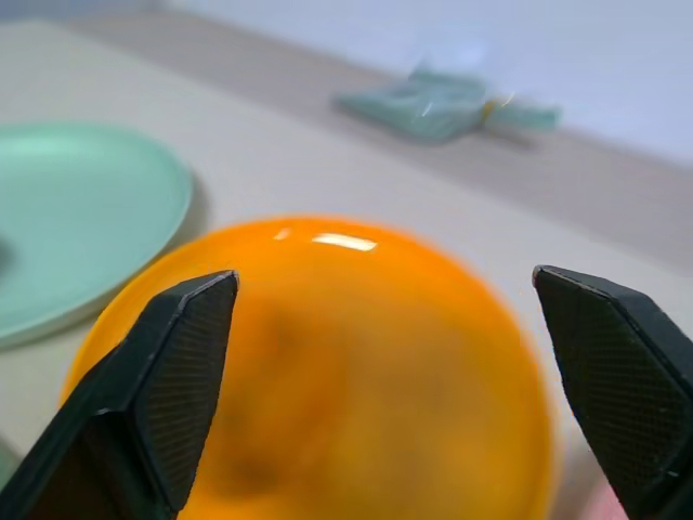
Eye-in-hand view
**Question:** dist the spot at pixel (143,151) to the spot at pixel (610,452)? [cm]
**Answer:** The distance is about 32.4 centimeters.

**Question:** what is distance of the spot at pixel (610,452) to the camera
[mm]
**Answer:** Looks like 73 millimeters.

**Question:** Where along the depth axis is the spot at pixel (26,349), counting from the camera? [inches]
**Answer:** About 7.6 inches.

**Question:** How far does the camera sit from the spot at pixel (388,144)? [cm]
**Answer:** Maybe 39.2 centimeters.

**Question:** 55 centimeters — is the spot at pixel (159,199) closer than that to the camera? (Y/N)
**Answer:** Y

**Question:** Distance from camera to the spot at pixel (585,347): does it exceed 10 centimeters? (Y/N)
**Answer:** N

